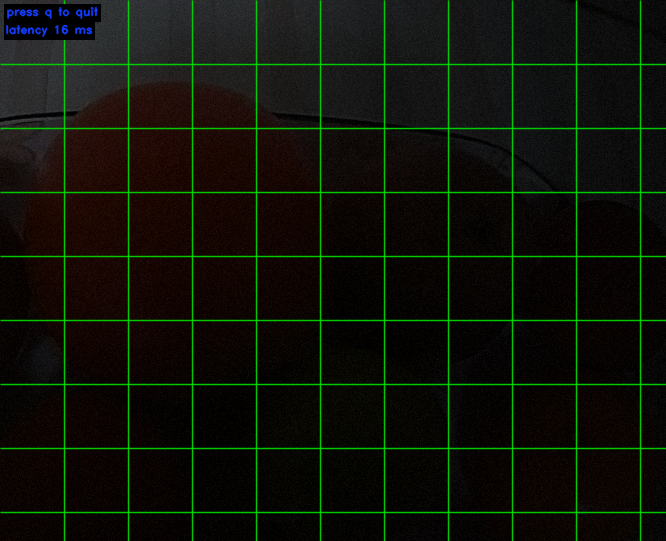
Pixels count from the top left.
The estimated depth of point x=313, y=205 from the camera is 14.9 cm.
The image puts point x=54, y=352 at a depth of 17.2 cm.
